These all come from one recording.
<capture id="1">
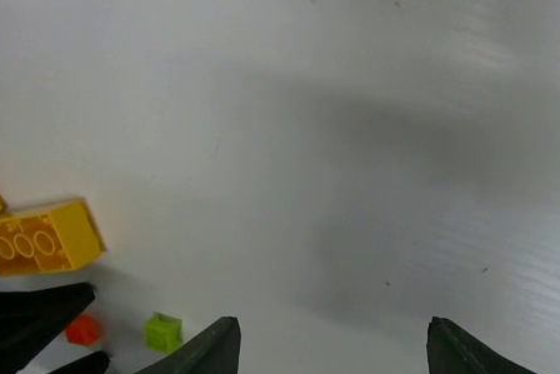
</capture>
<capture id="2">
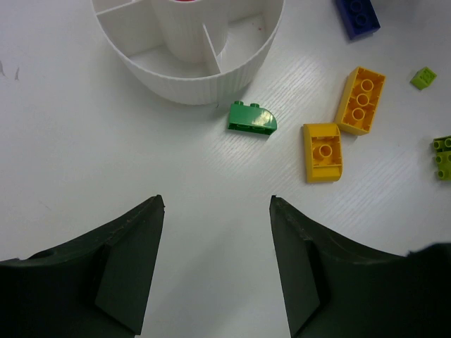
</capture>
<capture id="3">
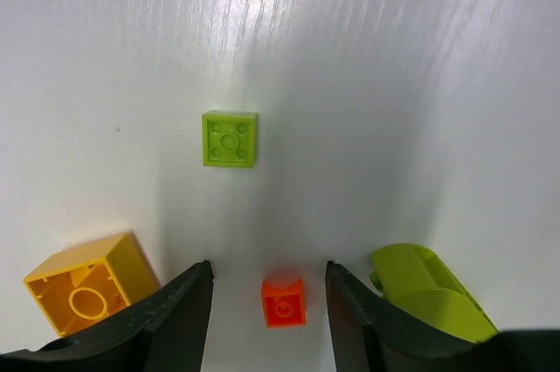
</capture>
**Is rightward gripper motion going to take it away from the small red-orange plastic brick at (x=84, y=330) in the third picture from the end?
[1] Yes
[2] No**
1

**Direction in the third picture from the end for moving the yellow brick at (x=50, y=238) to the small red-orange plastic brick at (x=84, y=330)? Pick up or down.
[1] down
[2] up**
1

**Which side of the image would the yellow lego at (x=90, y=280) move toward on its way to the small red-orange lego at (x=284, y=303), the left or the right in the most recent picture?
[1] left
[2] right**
2

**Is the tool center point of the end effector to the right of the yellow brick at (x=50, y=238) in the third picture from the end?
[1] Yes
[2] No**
1

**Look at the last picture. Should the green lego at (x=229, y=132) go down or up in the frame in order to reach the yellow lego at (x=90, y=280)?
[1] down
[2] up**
1

